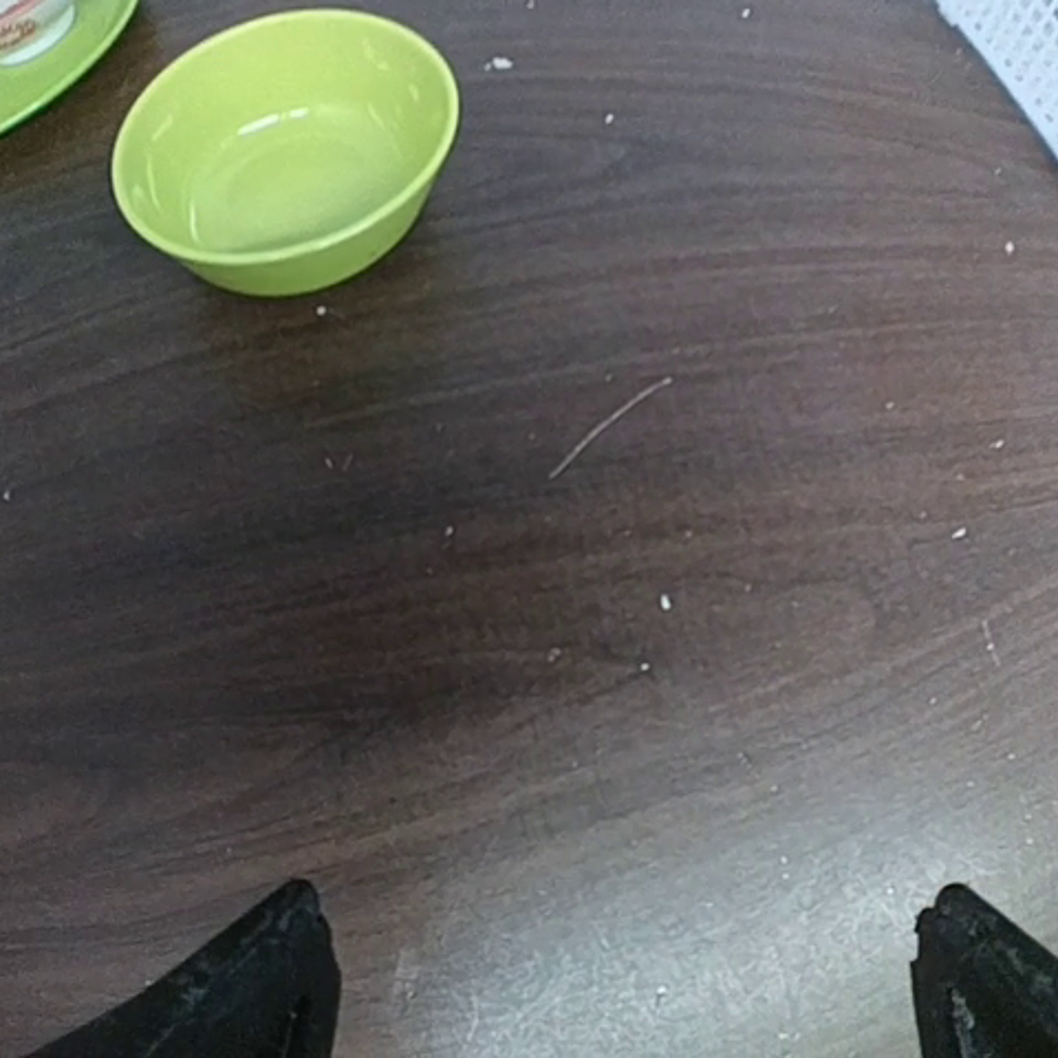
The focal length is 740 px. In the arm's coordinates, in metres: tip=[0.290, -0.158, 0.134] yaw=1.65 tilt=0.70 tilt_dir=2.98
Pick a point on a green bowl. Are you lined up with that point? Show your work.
Green bowl: pixel (278, 159)
Spot straight below the gripper: (542, 828)
Gap right in the image: about -0.111 m
Gap up in the image: about 0.223 m
Image right, in the arm's axes = (cos(yaw), sin(yaw)) = (cos(1.65), sin(1.65)) = (-0.079, 0.997)
Image up, in the arm's axes = (-sin(yaw), cos(yaw)) = (-0.997, -0.079)
Move = gap right * image right + gap up * image up = -0.111 * (-0.079, 0.997) + 0.223 * (-0.997, -0.079) = (-0.214, -0.128) m
Target = tip + move = (0.290, -0.158) + (-0.214, -0.128) = (0.076, -0.286) m
Length of the move = sqrt((-0.214)^2 + (-0.128)^2) = 0.249 m
Lined up (within 0.02 m)? 0.249 >= 0.02, so no
